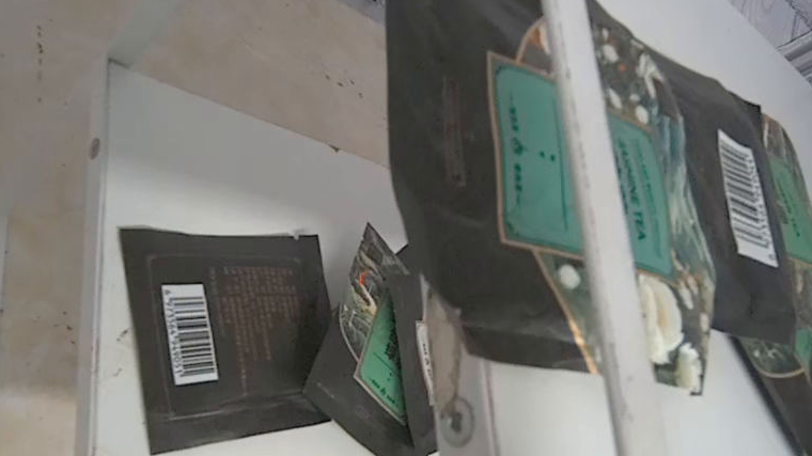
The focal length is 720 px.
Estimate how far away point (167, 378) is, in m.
0.260
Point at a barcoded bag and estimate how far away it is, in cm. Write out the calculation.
Location: (222, 296)
Endpoints: (219, 236), (246, 436)
Size in the image = sqrt((246 - 219)^2 + (436 - 236)^2) = 202 px
Physical size ≈ 7.5 cm
Depth = focal length * physical size / size in the image = 720 * 7.5 / 202 = 26.7 cm
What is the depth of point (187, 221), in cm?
28.3
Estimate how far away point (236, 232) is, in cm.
29.6
